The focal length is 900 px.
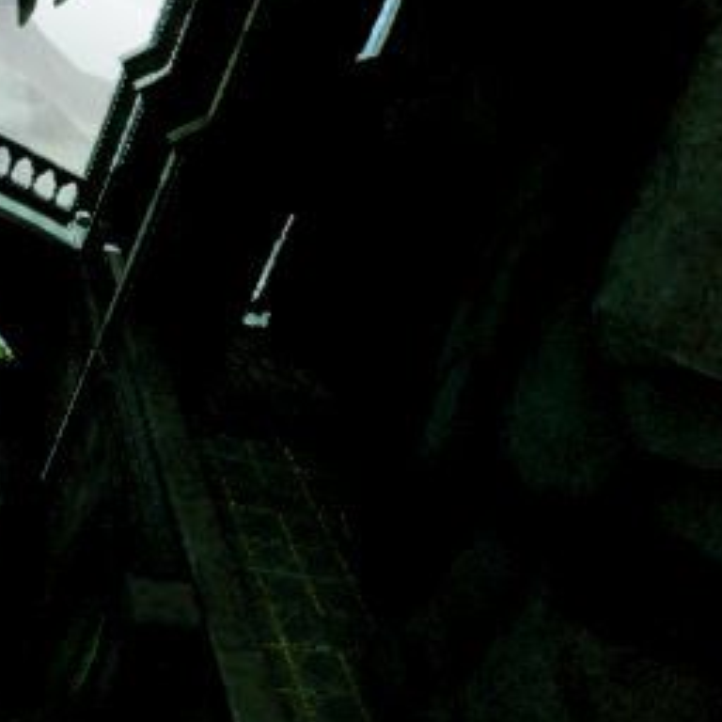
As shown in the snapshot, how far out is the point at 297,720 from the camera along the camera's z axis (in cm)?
1247

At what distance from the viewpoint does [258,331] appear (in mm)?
25759

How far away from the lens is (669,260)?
809 cm

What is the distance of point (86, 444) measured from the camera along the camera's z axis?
67.2 feet

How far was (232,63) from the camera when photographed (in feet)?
62.9

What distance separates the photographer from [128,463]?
56.1 ft

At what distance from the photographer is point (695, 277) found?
7.98 meters

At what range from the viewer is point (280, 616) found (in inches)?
566
